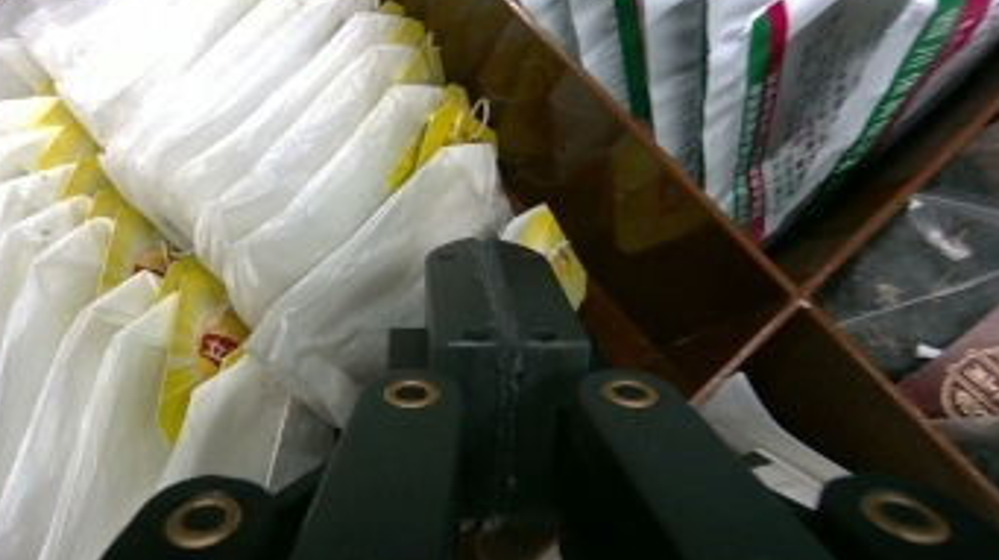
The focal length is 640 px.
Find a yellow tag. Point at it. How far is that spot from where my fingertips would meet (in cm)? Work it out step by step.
Where the fingertips would meet: at (493, 322), depth ≈ 11.2 cm
Yellow tag: at (136, 253), depth ≈ 11.2 cm
Ahead = object depth − fingertip depth = 11.2 − 11.2 = 0.0 cm
Right of the fingertips ≈ -6.3 cm
Down from the fingertips ≈ -1.2 cm
Straight-line distance = √(ahead² + right² + down²) = √(0.0² + (-6.3)² + (-1.2)²) = 6.4 cm
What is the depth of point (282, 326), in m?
0.103
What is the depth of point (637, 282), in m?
0.123
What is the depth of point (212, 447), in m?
0.102
